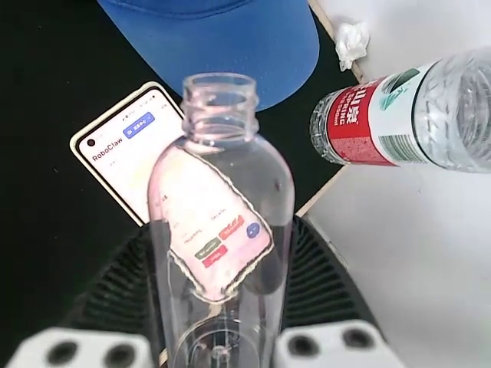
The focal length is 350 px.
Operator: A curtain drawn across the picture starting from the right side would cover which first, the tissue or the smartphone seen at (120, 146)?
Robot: the tissue
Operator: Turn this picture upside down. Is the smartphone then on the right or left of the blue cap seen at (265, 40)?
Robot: right
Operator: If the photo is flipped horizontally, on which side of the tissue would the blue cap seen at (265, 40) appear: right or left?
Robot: right
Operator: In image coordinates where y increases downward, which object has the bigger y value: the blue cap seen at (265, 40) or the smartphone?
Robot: the smartphone
